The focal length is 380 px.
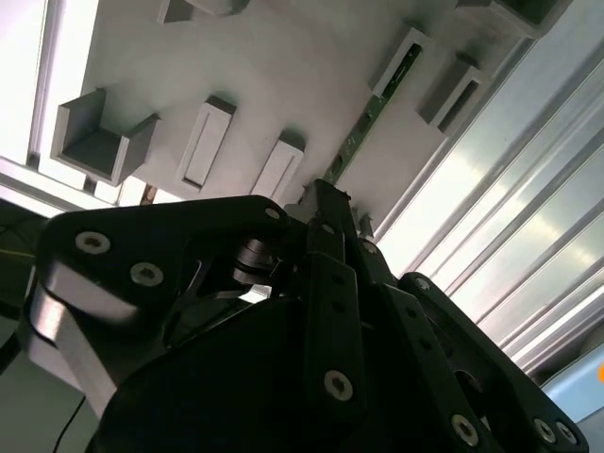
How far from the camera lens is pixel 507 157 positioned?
0.781 feet

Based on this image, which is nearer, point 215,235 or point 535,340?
point 215,235

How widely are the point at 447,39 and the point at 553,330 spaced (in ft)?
0.854

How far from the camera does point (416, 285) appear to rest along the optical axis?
0.121 meters

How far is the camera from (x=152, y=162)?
0.245m

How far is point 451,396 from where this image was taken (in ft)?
0.239

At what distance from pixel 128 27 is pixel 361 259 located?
183 mm

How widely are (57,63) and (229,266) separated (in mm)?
200

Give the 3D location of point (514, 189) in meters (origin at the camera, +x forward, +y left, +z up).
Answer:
(0.249, -0.144, 0.023)

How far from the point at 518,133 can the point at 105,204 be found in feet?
0.934

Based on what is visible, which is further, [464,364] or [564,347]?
[564,347]

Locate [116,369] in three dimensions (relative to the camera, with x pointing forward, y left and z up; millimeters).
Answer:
(66, 33, -26)

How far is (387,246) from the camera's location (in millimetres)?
279

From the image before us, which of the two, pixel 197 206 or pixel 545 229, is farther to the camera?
pixel 545 229

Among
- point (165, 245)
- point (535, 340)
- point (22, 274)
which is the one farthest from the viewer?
point (22, 274)

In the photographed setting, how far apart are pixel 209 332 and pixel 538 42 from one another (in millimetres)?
232

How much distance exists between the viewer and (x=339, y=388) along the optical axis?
65 mm

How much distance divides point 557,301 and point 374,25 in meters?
0.258

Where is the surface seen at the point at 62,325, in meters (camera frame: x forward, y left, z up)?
(0.072, 0.046, -0.020)

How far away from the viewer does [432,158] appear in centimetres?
24.1

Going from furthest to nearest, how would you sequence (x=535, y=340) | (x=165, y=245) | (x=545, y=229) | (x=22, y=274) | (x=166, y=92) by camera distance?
(x=22, y=274) → (x=535, y=340) → (x=545, y=229) → (x=166, y=92) → (x=165, y=245)

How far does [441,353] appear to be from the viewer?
85 mm

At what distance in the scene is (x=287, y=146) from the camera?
0.223 m
